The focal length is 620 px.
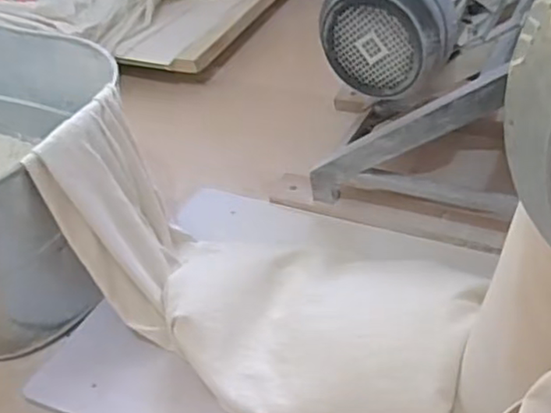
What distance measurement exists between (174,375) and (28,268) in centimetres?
30.4

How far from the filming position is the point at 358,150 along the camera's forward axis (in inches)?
49.01

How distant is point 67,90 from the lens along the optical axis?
1411 millimetres

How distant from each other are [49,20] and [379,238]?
1.22 m

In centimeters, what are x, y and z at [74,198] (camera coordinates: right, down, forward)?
(-30.8, -0.7, 105.4)

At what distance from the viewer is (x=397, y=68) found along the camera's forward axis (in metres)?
1.19

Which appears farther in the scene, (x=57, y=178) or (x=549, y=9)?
(x=57, y=178)

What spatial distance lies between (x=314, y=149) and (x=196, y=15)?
735 millimetres

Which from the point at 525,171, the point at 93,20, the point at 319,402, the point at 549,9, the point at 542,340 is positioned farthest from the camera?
the point at 93,20

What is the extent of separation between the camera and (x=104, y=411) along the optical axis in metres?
1.07

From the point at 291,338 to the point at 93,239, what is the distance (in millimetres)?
364

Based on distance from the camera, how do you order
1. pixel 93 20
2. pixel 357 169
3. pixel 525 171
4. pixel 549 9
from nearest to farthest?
pixel 549 9 < pixel 525 171 < pixel 357 169 < pixel 93 20

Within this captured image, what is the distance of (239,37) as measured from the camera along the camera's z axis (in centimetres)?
205.6

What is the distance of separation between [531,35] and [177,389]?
34.27 inches

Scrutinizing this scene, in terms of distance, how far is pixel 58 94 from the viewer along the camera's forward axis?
4.706 ft

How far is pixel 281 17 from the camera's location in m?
2.20

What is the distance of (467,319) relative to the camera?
0.90 metres

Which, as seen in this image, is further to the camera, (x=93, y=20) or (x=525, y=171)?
(x=93, y=20)

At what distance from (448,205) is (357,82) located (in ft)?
0.98

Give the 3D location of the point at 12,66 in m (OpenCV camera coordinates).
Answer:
(-0.544, -0.287, 1.478)

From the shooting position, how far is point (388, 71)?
3.950 ft

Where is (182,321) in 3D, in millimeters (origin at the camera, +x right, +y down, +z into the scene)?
(-148, 194, 1055)

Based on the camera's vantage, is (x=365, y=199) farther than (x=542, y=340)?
Yes
